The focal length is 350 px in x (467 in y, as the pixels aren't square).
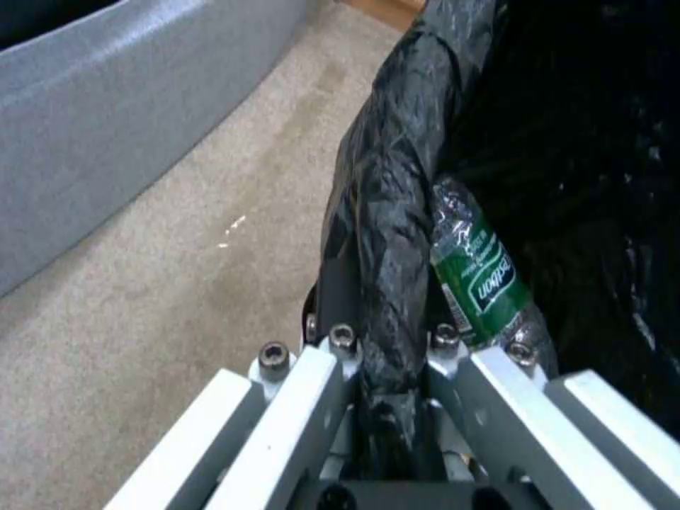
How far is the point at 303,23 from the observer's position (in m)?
0.783

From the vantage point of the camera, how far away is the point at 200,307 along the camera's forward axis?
44.5cm

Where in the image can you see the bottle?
(481, 277)

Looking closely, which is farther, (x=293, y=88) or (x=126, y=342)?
(x=293, y=88)

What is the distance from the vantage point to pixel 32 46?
0.334 m

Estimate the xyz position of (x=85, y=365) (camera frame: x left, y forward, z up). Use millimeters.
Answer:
(289, 390, -93)

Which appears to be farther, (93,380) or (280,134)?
(280,134)

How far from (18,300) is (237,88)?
0.377m

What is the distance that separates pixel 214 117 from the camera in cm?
56.7

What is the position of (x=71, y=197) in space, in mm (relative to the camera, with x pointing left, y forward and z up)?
(320, 408, 52)

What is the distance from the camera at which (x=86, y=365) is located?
0.390 m

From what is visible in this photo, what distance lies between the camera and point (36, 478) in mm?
338

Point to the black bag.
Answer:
[390, 212]

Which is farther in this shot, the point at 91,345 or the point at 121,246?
the point at 121,246

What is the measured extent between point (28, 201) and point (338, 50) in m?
0.593

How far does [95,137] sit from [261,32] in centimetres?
30.3

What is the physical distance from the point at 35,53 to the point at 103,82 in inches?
2.25

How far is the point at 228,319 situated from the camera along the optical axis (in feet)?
1.462

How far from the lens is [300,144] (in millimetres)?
610
